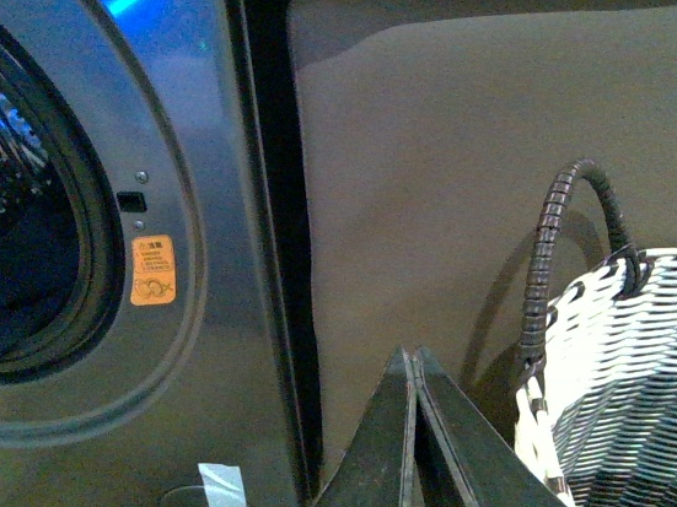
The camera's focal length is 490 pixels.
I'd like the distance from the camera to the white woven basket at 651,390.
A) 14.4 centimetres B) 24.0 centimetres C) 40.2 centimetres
C)
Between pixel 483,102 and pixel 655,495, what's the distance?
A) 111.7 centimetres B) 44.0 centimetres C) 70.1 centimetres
B)
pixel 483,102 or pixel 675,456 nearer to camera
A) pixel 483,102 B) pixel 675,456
A)
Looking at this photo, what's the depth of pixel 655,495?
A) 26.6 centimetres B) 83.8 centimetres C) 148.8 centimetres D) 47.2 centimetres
D)
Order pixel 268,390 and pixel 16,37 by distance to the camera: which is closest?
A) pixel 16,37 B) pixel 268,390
A)
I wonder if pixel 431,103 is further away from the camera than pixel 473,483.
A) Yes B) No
A)
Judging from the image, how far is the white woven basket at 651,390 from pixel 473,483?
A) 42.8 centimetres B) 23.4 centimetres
A)
